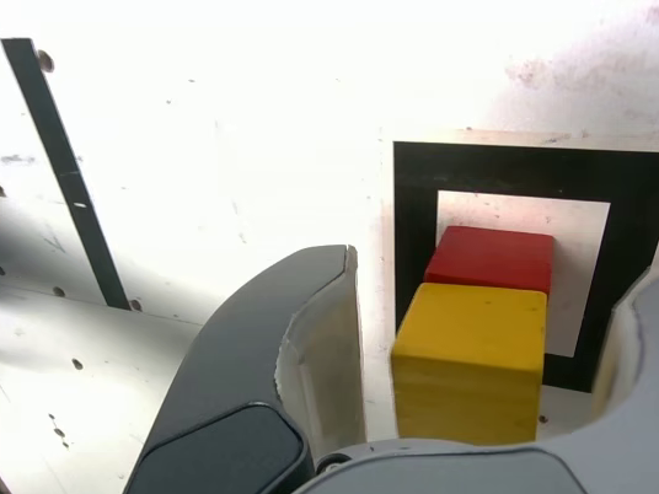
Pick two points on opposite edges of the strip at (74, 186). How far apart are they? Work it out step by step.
Actual span ≈ 15.0 cm
Edges: (15, 38), (124, 309)
Span in pixels = √((124 - 15)² + (309 - 38)²) = 292 px
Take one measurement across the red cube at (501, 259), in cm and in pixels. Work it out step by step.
Actual span ≈ 4.0 cm
Edges: (434, 253), (552, 264)
Span in pixels = √((552 - 434)² + (264 - 253)²) = 119 px
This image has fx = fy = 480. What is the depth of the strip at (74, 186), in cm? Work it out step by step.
Distance from the camera = focal length × actual span / span in pixels = 480 × 15.0 / 292 = 24.7 cm
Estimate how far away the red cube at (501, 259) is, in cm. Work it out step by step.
Distance from the camera = focal length × actual span / span in pixels = 480 × 4.0 / 119 = 16.1 cm
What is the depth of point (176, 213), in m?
0.24
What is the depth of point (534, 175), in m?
0.17
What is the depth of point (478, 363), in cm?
12.5
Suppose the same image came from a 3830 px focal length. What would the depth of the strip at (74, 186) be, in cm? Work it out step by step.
Distance from the camera = focal length × actual span / span in pixels = 3830 × 15.0 / 292 = 196.7 cm
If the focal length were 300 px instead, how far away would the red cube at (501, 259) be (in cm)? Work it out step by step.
Distance from the camera = focal length × actual span / span in pixels = 300 × 4.0 / 119 = 10.1 cm
